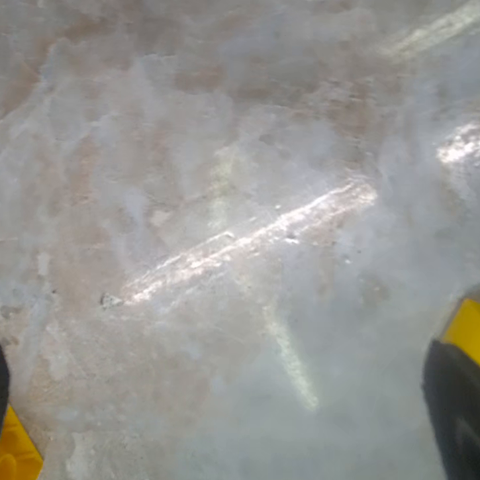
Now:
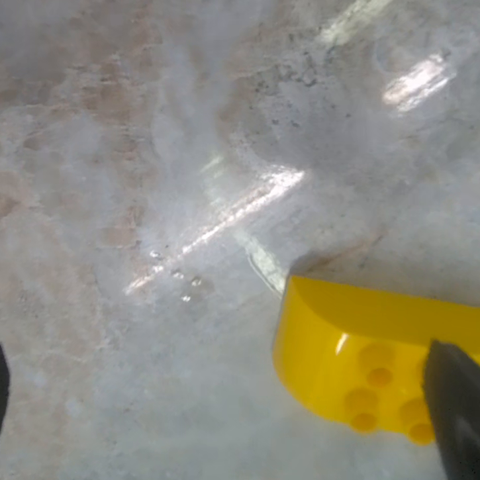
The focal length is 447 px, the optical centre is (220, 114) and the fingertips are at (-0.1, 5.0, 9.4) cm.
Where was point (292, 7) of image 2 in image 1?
out of view
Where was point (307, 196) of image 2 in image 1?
out of view
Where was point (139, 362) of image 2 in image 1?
[295, 352]
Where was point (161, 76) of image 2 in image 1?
[404, 102]
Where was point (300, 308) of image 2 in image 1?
out of view
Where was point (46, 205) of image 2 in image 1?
[259, 194]
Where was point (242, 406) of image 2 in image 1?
[378, 412]
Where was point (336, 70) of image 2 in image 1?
out of view
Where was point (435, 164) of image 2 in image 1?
out of view
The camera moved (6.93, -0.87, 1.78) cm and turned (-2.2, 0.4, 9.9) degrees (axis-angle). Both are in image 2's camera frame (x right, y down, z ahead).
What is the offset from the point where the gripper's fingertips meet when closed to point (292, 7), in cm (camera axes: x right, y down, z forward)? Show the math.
Match in image 1: out of view, so can't triangulate
Depth by eye ~ 10.9 cm
Right of the camera = (x - centre x) * depth / focal length = (292 - 220) * 10.9 / 447 = 1.8 cm
Down from the camera = (y - centre y) * depth / focal length = (7 - 114) * 10.9 / 447 = -2.6 cm
Offset = (right, down, depth) - fingertips = (1.8, -2.6, 10.9) - (-0.1, 5.0, 9.4) = (1.9, -7.6, 1.5) cm
Between the fingers? no
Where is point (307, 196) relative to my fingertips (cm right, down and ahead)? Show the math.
Match in image 1: out of view, so can't triangulate
Depth by eye ~ 12.8 cm
Right of the camera = (x - centre x) * depth / focal length = (307 - 220) * 12.8 / 447 = 2.5 cm
Down from the camera = (y - centre y) * depth / focal length = (196 - 114) * 12.8 / 447 = 2.3 cm
Offset = (right, down, depth) - fingertips = (2.5, 2.3, 12.8) - (-0.1, 5.0, 9.4) = (2.6, -2.7, 3.4) cm
Between the fingers? no
